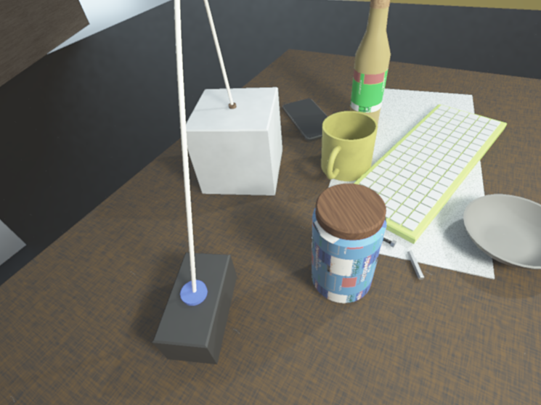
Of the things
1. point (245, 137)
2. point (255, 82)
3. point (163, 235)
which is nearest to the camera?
point (245, 137)

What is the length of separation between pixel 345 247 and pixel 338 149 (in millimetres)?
226

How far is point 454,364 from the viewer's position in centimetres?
34.2

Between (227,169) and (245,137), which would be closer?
(245,137)

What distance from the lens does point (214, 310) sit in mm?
352

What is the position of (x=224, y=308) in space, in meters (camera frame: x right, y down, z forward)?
(-0.056, 0.127, 0.382)

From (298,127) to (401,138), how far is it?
0.669 ft

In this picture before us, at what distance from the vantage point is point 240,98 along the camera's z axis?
526 mm

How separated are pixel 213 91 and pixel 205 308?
36.9cm

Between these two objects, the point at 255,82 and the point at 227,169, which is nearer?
the point at 227,169

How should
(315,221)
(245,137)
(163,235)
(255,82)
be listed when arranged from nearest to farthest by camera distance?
1. (315,221)
2. (245,137)
3. (163,235)
4. (255,82)

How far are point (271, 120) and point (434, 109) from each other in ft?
1.245

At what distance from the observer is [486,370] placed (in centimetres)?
33.5

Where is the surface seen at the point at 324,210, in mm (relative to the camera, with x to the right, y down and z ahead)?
(55, 8, 325)

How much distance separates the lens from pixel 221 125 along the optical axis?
0.473 m

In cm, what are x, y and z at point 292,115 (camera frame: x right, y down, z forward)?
(4.8, -19.2, 70.9)

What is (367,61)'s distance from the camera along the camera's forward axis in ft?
1.841

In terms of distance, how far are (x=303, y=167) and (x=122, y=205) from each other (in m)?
0.332

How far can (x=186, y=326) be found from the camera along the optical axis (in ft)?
1.117

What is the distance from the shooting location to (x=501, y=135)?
0.608 m

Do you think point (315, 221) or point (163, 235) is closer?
point (315, 221)

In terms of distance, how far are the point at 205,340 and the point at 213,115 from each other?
0.322 metres

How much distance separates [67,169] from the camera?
2.270 meters
